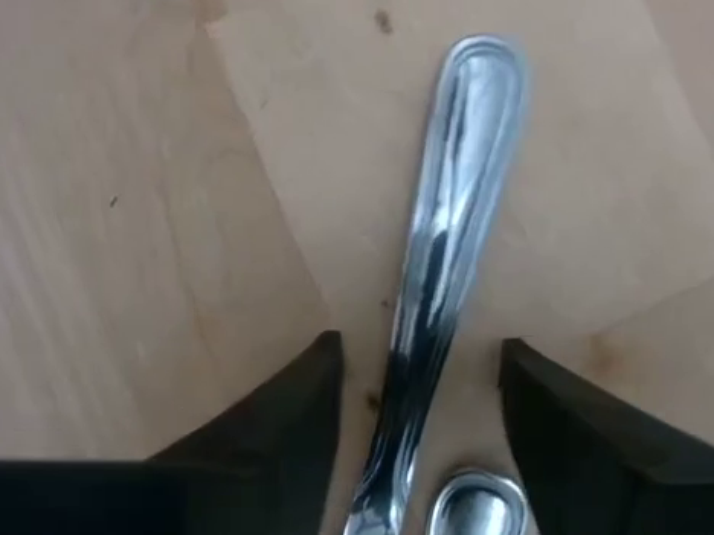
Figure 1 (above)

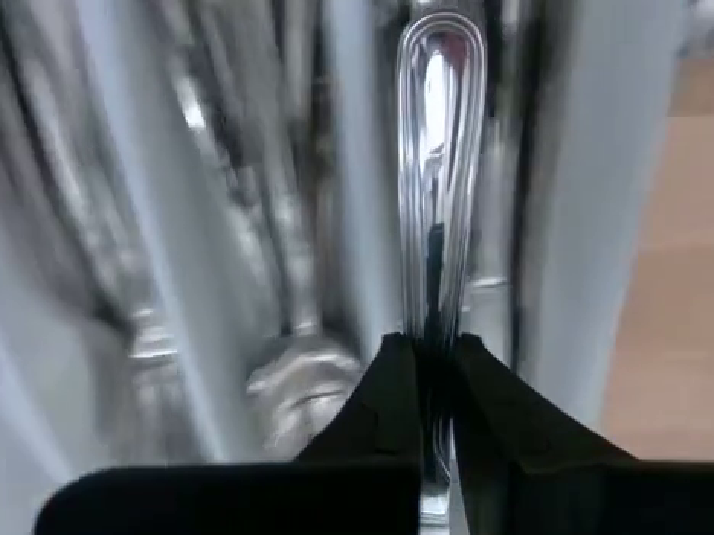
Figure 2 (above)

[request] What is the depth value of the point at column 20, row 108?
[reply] Along the camera's viewing axis, the point at column 20, row 108 is 0.14m out.
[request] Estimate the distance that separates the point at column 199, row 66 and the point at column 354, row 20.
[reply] distance from the point at column 199, row 66 to the point at column 354, row 20 is roughly 0.04m
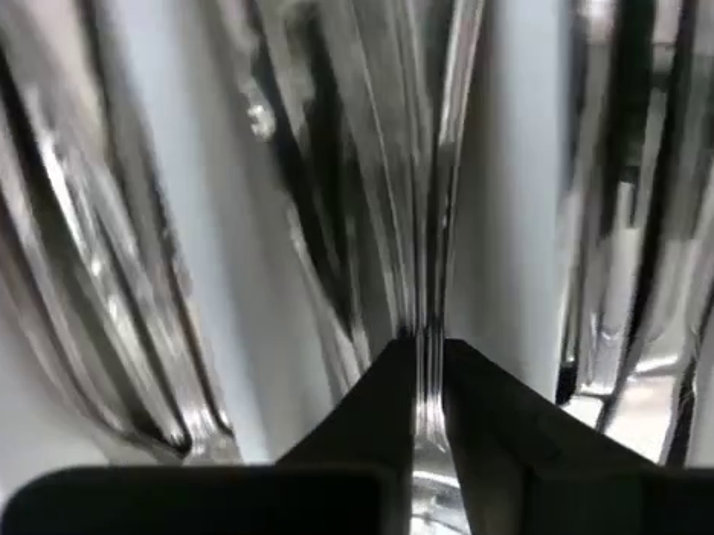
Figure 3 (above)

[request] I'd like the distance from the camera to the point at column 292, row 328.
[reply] Looking through the camera, the point at column 292, row 328 is about 0.11m away.
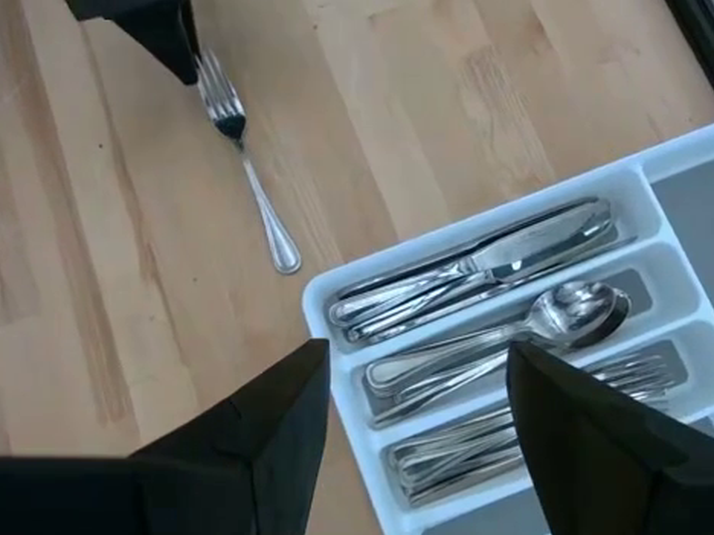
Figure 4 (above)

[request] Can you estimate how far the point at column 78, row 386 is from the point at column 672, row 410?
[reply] The straight-line distance between the point at column 672, row 410 and the point at column 78, row 386 is 0.43m.
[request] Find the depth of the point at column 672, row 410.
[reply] The point at column 672, row 410 sits 0.33m from the camera.
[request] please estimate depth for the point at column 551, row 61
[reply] The point at column 551, row 61 has a depth from the camera of 0.42m.
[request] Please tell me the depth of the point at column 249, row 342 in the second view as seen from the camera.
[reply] The distance between the lens and the point at column 249, row 342 in the second view is 0.17m.
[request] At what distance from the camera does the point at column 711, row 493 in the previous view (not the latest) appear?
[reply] The point at column 711, row 493 in the previous view (not the latest) is at a depth of 0.03m.
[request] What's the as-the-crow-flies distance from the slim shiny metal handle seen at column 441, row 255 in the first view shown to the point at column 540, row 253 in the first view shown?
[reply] The direct distance between the slim shiny metal handle seen at column 441, row 255 in the first view shown and the point at column 540, row 253 in the first view shown works out to 0.02m.
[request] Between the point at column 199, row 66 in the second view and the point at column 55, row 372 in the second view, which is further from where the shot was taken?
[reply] In terms of distance to the camera, between the point at column 55, row 372 in the second view and the point at column 199, row 66 in the second view the larger belongs to the point at column 55, row 372 in the second view.
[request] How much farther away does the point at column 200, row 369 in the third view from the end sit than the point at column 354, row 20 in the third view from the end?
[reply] The extra depth of the point at column 200, row 369 in the third view from the end over the point at column 354, row 20 in the third view from the end is 0.04m.
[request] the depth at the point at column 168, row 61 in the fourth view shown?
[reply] From the look of it, the point at column 168, row 61 in the fourth view shown is 0.37m from the camera.
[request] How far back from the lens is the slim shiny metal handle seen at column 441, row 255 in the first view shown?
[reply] The camera's distance to the slim shiny metal handle seen at column 441, row 255 in the first view shown comes out to 0.11m.
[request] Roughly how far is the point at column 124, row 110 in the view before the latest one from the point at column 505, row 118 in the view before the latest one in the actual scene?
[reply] Measured point to point, the point at column 124, row 110 in the view before the latest one and the point at column 505, row 118 in the view before the latest one are 0.07m apart.
